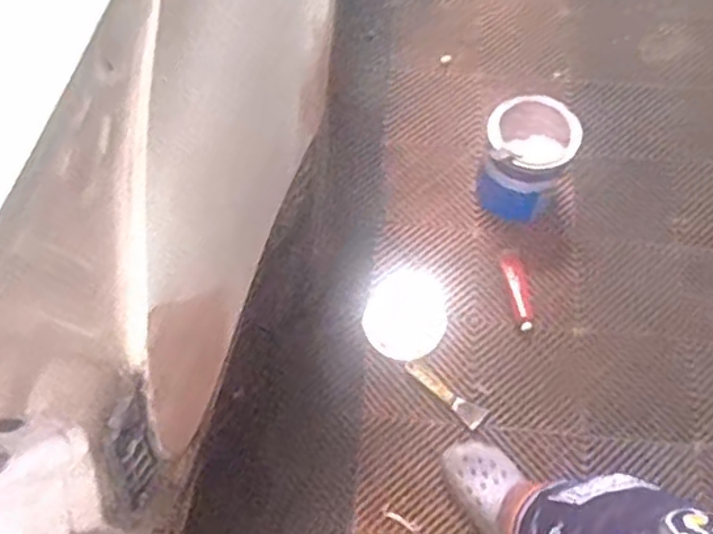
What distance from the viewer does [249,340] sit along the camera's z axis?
138.4 centimetres

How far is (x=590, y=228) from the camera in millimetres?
1562

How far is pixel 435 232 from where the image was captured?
5.121ft

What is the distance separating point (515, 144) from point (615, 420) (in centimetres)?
55.9

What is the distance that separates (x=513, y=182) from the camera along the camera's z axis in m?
1.483

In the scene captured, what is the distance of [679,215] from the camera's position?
1.573 meters

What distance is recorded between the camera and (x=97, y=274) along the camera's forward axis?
0.539 m

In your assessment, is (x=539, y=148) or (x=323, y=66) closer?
(x=323, y=66)

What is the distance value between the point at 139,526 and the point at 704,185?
54.79 inches

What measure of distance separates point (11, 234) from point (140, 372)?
159 mm

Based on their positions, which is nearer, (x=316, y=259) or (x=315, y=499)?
(x=315, y=499)

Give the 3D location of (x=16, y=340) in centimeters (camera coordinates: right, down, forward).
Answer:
(-21.1, 4.6, 46.5)

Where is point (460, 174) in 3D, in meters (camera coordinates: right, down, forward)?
(0.221, -0.196, 1.608)

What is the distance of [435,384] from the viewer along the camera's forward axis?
1.405 metres

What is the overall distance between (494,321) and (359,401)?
0.311m

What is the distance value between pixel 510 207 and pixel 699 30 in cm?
66.2

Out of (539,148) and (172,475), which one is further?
(539,148)

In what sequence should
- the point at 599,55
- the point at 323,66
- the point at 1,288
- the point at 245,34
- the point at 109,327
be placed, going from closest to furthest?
the point at 1,288, the point at 109,327, the point at 245,34, the point at 323,66, the point at 599,55

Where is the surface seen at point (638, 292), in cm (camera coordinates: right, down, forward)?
(56.1, 5.1, 151.5)

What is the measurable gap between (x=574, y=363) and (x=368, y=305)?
0.408 meters

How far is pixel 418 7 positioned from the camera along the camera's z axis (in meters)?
1.841

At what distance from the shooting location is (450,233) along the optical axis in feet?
5.125

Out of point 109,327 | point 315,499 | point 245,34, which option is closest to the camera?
point 109,327
